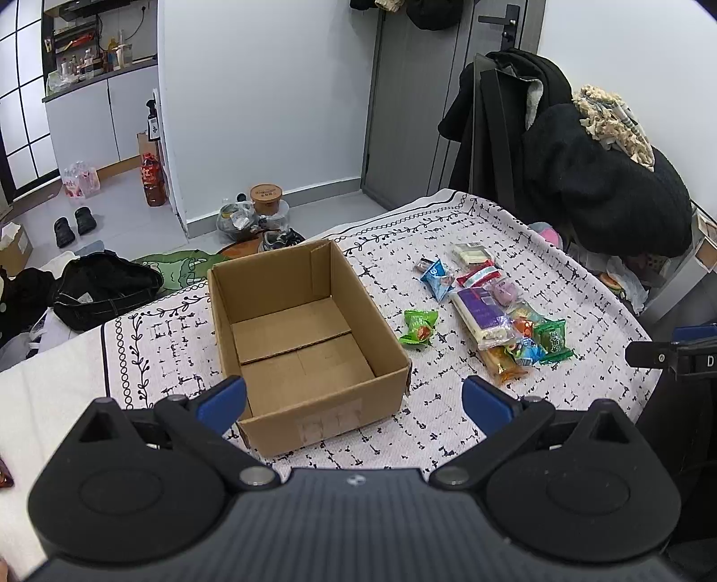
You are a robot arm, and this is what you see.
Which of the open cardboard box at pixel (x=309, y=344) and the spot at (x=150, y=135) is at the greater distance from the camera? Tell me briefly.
The spot at (x=150, y=135) is further.

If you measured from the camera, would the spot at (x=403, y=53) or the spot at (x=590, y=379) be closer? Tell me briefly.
That would be the spot at (x=590, y=379).

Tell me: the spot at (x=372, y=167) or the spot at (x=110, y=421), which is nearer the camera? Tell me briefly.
The spot at (x=110, y=421) is in front.

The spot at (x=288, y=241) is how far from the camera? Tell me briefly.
Its depth is about 112.5 cm.

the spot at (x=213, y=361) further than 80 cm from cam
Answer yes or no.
no

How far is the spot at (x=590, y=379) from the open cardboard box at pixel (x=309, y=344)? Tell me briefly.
Roughly 38.7 cm.

